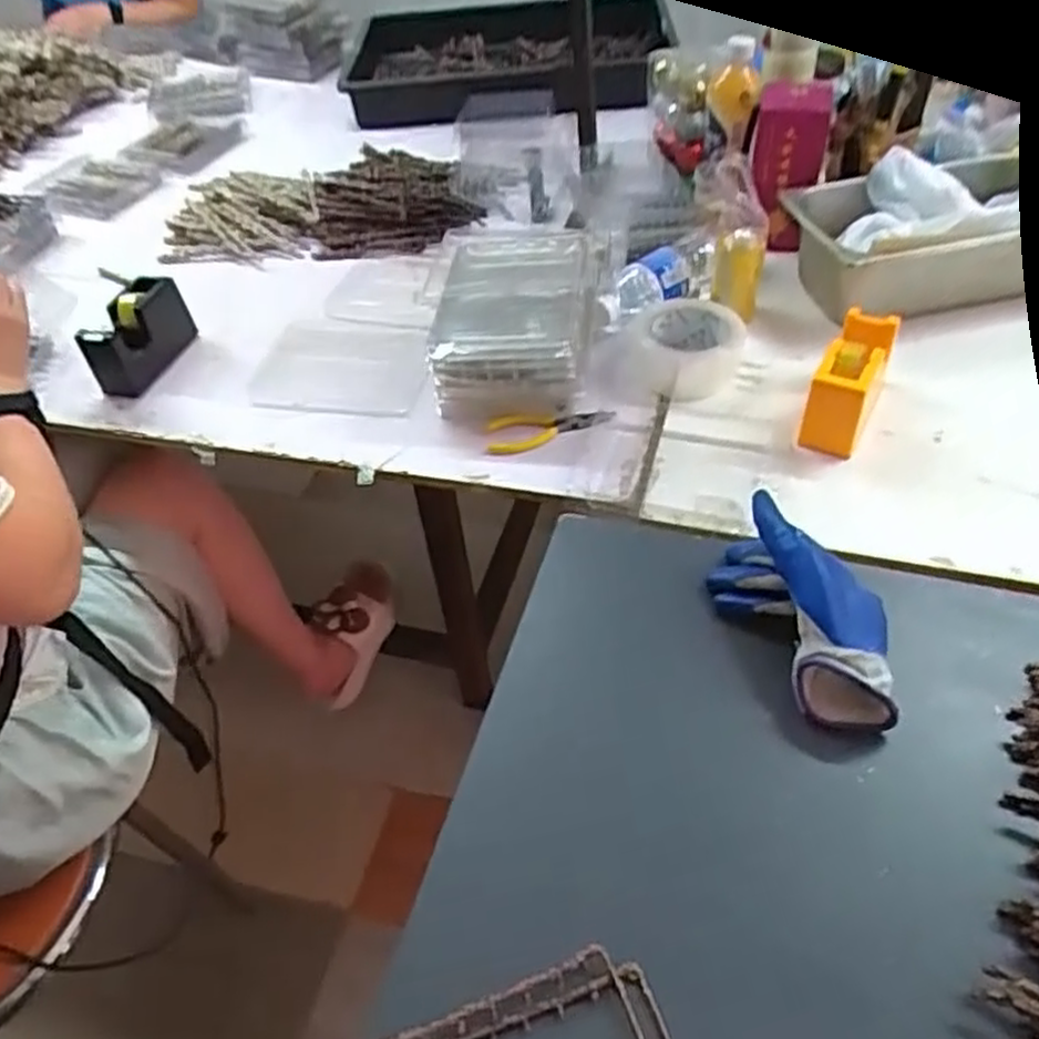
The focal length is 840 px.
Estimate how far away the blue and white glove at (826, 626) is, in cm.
60.8
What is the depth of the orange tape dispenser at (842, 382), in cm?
79.2
